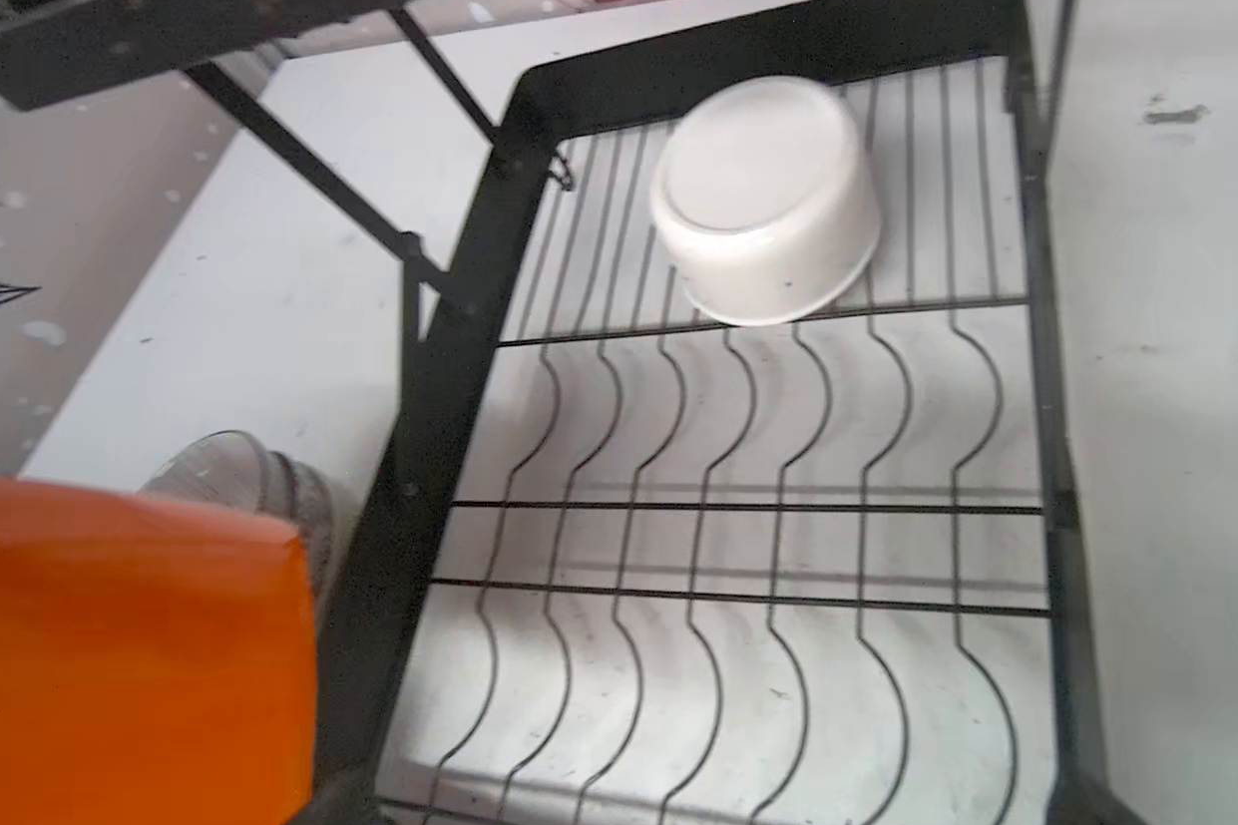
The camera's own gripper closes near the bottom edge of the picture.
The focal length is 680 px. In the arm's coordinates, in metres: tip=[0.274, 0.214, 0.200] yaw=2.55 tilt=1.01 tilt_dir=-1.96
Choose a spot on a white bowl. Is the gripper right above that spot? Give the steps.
White bowl: at (762, 177)
Going straight down, the gripper lands at: (858, 814)
Gap right in the image ≈ -0.006 m
Gap up in the image ≈ 0.232 m
Image right, in the arm's axes = (cos(yaw), sin(yaw)) = (cos(2.55), sin(2.55)) = (-0.830, 0.558)
Image up, in the arm's axes = (-sin(yaw), cos(yaw)) = (-0.558, -0.830)
Move = gap right × image right + gap up × image up = -0.006 × (-0.830, 0.558) + 0.232 × (-0.558, -0.830) = (-0.124, -0.196) m
New position = tip + move = (0.274, 0.214) + (-0.124, -0.196) = (0.150, 0.018) m
Distance to move = √((-0.124)² + (-0.196)²) = 0.232 m
Lined up (within 0.02 m)? 0.232 ≥ 0.02, so no
